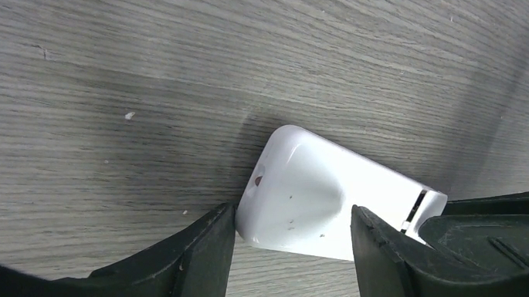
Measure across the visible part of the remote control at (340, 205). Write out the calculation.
True size: about 5.3 cm
Edges: (317, 256), (363, 157)
Size in the image = sqrt((363 - 317)^2 + (256 - 157)^2) = 109 px
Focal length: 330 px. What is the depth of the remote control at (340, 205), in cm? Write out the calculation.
Distance from the camera = focal length * true size / size in the image = 330 * 5.3 / 109 = 16.0 cm
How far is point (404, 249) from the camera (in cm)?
9.1
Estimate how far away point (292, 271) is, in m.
0.19
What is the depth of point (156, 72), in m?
0.12
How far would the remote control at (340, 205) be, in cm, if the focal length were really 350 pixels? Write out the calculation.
Distance from the camera = focal length * true size / size in the image = 350 * 5.3 / 109 = 17.0 cm
